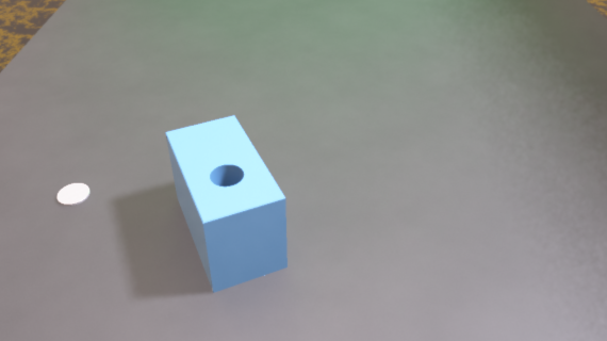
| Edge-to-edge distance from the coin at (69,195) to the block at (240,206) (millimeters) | 58 mm |
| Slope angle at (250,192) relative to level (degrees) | 0° |
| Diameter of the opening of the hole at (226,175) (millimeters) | 18 mm |
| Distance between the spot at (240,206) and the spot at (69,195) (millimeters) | 144 mm |
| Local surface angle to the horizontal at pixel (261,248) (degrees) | 90° |
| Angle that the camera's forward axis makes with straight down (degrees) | 50° |
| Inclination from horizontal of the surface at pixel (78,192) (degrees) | 0° |
